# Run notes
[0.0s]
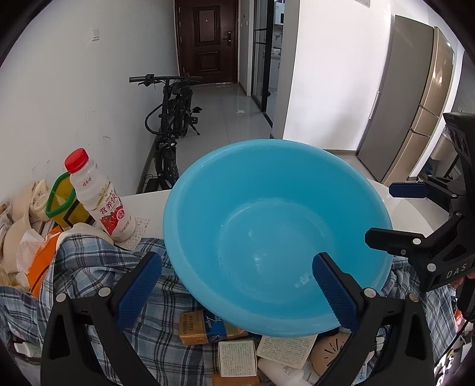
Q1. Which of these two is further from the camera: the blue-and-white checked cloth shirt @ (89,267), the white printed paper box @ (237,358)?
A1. the blue-and-white checked cloth shirt

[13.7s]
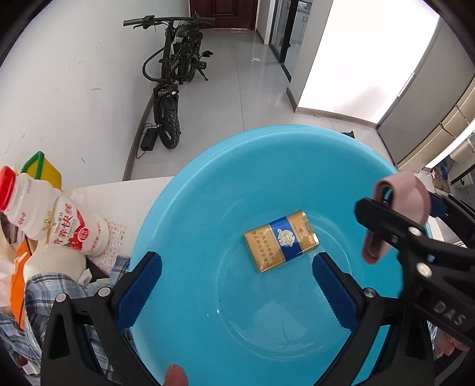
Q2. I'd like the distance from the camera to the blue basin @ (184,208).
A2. ~13.1 cm

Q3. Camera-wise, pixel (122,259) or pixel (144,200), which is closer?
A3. pixel (122,259)

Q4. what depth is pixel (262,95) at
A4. ~143.3 cm

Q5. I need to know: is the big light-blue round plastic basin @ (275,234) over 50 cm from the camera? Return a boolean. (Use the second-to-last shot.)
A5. false

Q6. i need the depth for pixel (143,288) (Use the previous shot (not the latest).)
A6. ~7.8 cm

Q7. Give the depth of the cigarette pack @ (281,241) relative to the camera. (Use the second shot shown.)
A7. ~21.1 cm

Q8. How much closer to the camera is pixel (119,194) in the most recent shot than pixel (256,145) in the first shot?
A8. 5.9 cm

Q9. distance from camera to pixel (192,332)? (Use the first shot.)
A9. ~17.7 cm

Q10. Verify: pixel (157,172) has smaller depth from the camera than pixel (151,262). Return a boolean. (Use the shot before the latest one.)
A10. false

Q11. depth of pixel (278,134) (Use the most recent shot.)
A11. ~15.9 cm

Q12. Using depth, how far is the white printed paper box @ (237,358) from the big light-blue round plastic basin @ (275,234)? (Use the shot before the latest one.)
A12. ~21.2 cm

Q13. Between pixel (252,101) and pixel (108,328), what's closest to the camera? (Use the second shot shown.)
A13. pixel (108,328)

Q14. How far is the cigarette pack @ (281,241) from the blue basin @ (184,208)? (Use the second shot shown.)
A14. ~13.0 cm

